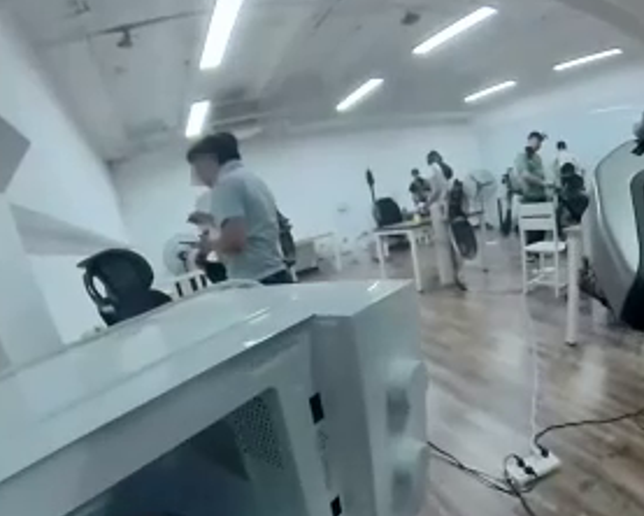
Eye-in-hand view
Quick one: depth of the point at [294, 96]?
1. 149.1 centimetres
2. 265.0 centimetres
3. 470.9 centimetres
3. 470.9 centimetres
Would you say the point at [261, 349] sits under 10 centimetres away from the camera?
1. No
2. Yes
1. No
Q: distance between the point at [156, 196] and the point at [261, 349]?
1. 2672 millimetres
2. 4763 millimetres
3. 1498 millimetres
2. 4763 millimetres
